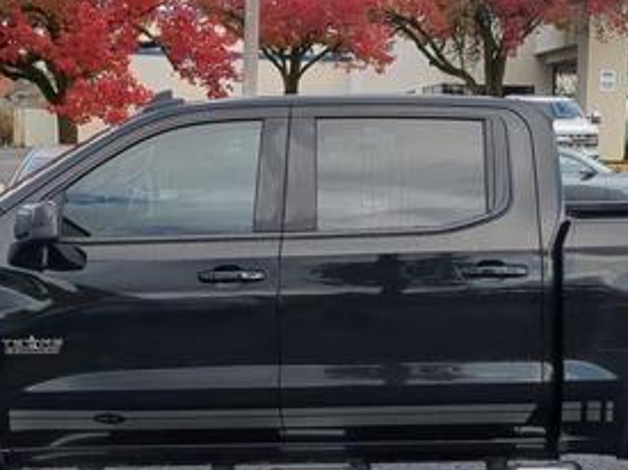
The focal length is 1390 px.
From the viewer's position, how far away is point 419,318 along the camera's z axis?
5.53m

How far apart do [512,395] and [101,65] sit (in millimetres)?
15418

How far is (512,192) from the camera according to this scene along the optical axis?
5707 millimetres

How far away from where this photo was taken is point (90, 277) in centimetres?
554

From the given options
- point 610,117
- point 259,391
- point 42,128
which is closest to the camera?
point 259,391

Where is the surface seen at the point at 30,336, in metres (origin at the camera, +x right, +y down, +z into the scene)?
(-1.12, 0.40, 5.54)

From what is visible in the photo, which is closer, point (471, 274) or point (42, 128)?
point (471, 274)

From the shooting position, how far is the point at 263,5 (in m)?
37.7

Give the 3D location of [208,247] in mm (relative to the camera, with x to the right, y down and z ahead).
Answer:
(-422, 51, 5601)

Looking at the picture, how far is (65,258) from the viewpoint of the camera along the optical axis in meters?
5.58

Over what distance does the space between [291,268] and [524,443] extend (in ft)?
3.95

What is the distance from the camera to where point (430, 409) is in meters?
5.55

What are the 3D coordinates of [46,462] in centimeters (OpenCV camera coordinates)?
(-109, 93, 569)

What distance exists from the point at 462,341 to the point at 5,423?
6.11ft

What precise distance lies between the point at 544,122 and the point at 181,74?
16809 millimetres

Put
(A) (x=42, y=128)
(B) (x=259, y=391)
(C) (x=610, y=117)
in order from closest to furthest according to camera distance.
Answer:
(B) (x=259, y=391) < (C) (x=610, y=117) < (A) (x=42, y=128)

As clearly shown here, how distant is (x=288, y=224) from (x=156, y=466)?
1.15m

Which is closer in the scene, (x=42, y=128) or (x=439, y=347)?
(x=439, y=347)

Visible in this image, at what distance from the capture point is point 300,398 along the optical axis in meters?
5.55

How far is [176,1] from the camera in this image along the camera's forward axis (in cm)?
2200

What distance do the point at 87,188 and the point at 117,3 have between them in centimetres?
1532

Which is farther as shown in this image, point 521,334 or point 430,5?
point 430,5

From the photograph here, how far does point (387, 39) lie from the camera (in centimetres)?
3963
